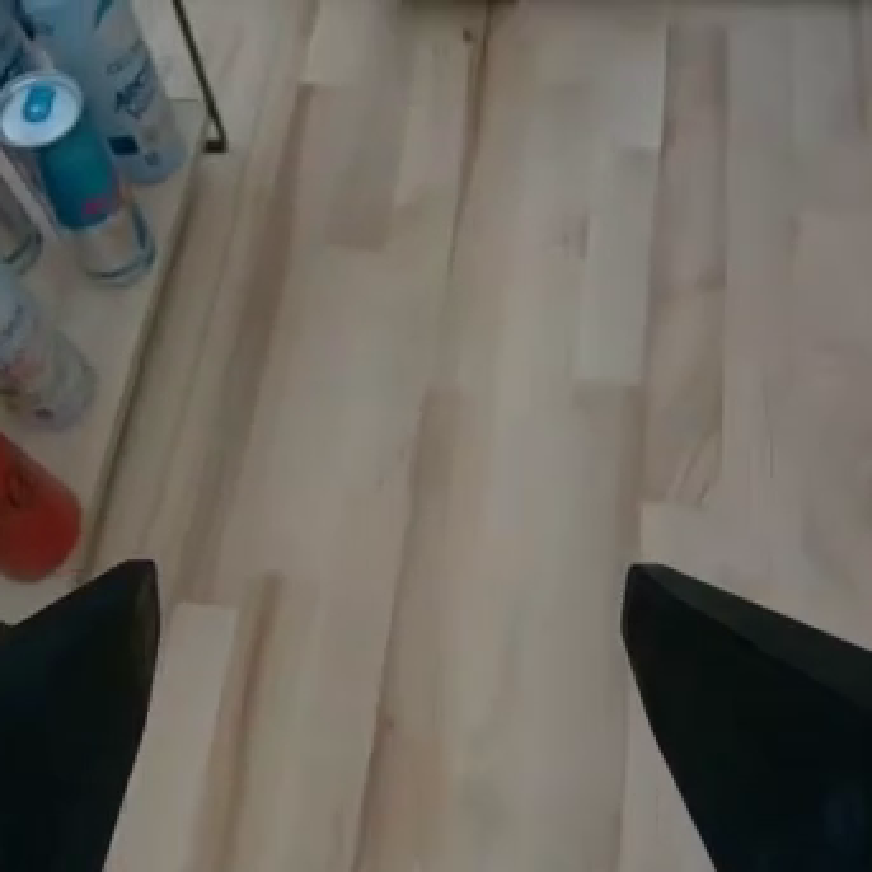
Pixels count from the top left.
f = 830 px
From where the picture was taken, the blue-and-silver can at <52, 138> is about 42.1 cm away.
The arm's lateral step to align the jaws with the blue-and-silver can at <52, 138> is 15.7 cm left.
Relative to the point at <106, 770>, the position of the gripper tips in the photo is higher.
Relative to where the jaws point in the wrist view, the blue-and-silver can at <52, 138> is 6.9 cm up.
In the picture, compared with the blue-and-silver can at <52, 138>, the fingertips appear lower.
